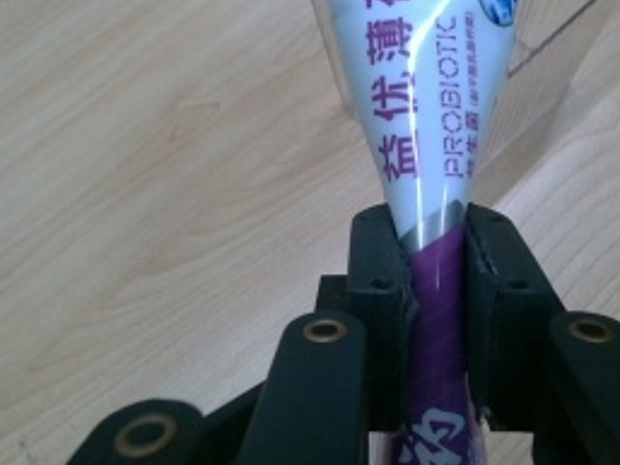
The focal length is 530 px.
- Depth reading at the spot at pixel (553, 119) (cm)?
= 25.5
- Depth of the spot at pixel (266, 232) from the viewer (cm)?
= 26.1
- does the spot at pixel (278, 321) sit further than 10 cm away from the lens
= yes
- Report the depth value at the spot at pixel (78, 418). In cm, please.
= 24.4
- What's the straight distance from the spot at pixel (78, 418) over to the spot at pixel (553, 119) (cm)?
= 26.6
